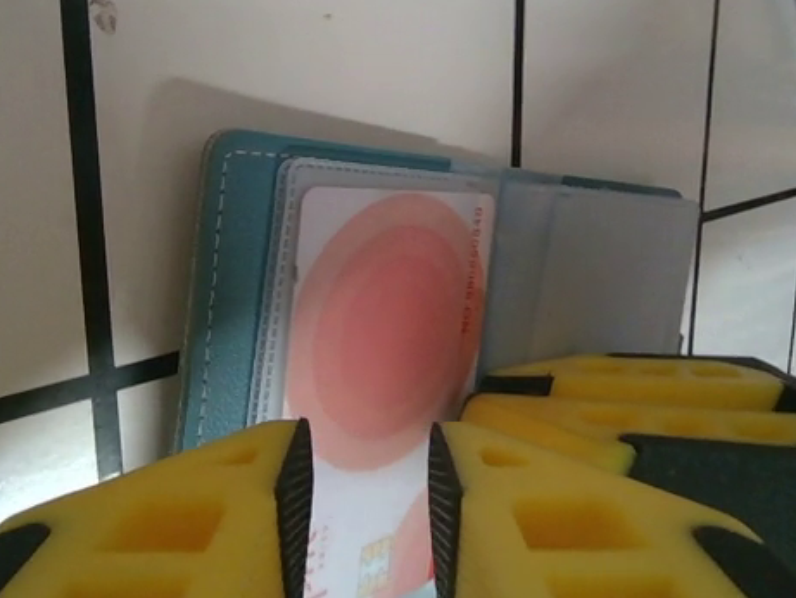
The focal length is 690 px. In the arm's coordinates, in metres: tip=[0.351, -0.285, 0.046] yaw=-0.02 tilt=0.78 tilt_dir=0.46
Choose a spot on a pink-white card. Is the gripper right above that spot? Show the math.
Pink-white card: pixel (385, 329)
Going straight down, the gripper lands at: (266, 394)
Error right in the picture ~ 0.027 m
Error up in the picture ~ 0.006 m
Picture right, in the arm's axes = (cos(yaw), sin(yaw)) = (cos(-0.02), sin(-0.02)) = (1.000, -0.020)
Picture up, in the arm's axes = (-sin(yaw), cos(yaw)) = (0.020, 1.000)
Move = error right * picture right + error up * picture up = 0.027 * (1.000, -0.020) + 0.006 * (0.020, 1.000) = (0.027, 0.005) m
New position = tip + move = (0.351, -0.285) + (0.027, 0.005) = (0.378, -0.280) m
Length of the move = sqrt(0.027**2 + 0.005**2) = 0.027 m
Lined up (within 0.02 m)? 0.027 >= 0.02, so no
